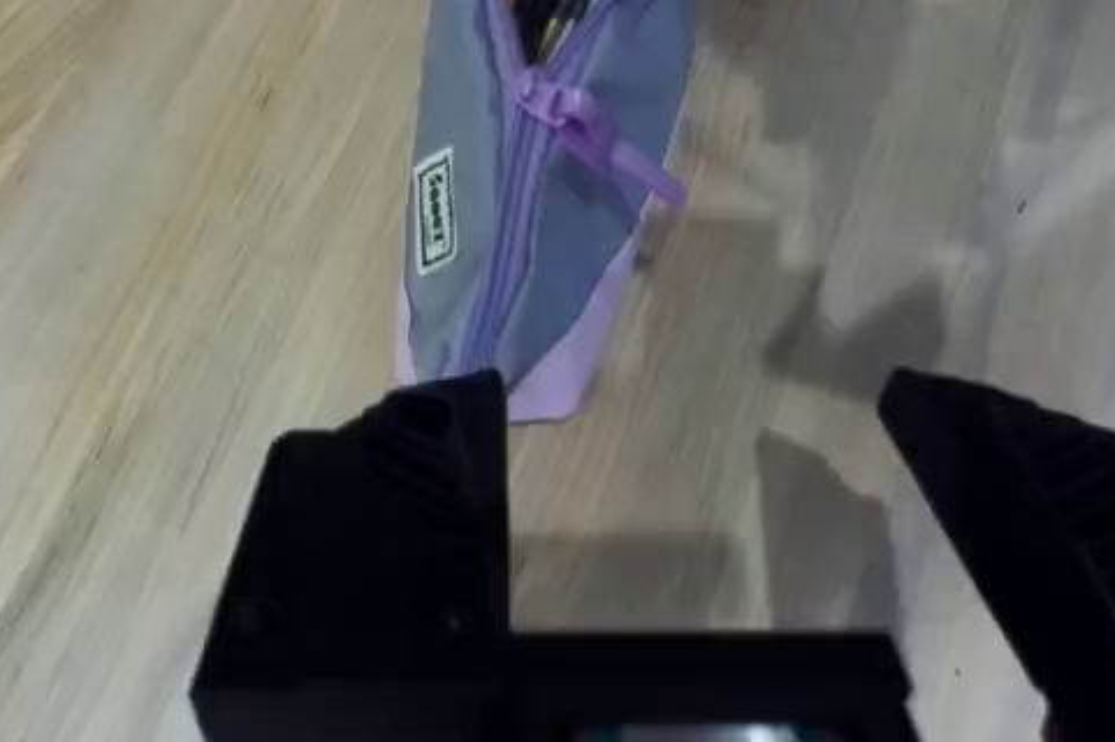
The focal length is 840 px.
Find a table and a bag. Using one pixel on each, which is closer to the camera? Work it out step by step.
Table: at (47, 258), depth ≈ 33.7 cm
Bag: at (545, 140), depth ≈ 24.0 cm
Compare the depths: 24.0 < 33.7
Closer to the camera: bag
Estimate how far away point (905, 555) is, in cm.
30.0
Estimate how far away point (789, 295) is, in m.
0.328
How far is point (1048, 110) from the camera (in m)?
0.349
